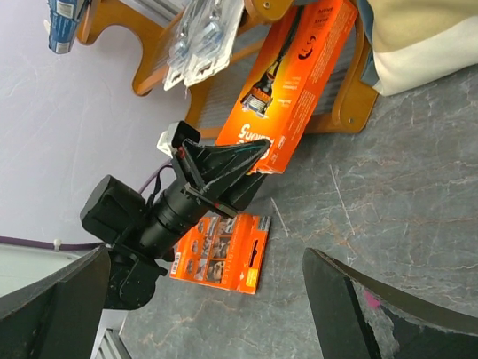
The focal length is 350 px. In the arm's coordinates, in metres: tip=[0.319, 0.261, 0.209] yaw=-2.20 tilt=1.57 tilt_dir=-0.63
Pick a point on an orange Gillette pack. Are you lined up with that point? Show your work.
Orange Gillette pack: pixel (303, 43)
Spot straight below the gripper: (436, 345)
Gap right in the image ≈ 0.033 m, after correcting for the viewing angle (in raw pixels, the point is left of the landing spot)
Gap up in the image ≈ 0.273 m
Image right, in the arm's axes = (cos(yaw), sin(yaw)) = (cos(-2.20), sin(-2.20)) = (-0.589, -0.808)
Image up, in the arm's axes = (-sin(yaw), cos(yaw)) = (0.808, -0.589)
Move = gap right × image right + gap up × image up = 0.033 × (-0.589, -0.808) + 0.273 × (0.808, -0.589) = (0.201, -0.187) m
Goal = tip + move = (0.319, 0.261) + (0.201, -0.187) = (0.520, 0.074) m
Distance to move = √(0.201² + (-0.187)²) = 0.275 m
Lined up (within 0.02 m)? 0.275 ≥ 0.02, so no
